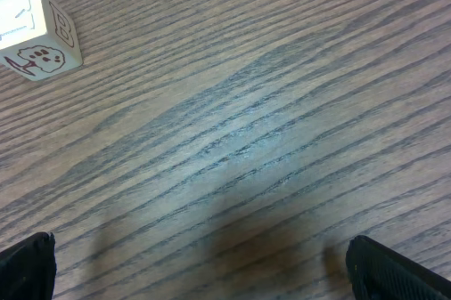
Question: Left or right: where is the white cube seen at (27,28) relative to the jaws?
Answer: Confirmed: left.

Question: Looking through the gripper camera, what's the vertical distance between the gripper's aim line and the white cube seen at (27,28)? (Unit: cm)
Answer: Moving 6.5 centimetres up aligns it.

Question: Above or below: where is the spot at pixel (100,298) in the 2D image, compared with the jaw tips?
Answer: The spot at pixel (100,298) appears below the jaw tips in the 2D image.

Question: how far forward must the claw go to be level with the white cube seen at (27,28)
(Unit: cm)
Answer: The white cube seen at (27,28): 6.3 centimetres.

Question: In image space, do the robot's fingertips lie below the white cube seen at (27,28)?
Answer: Yes.

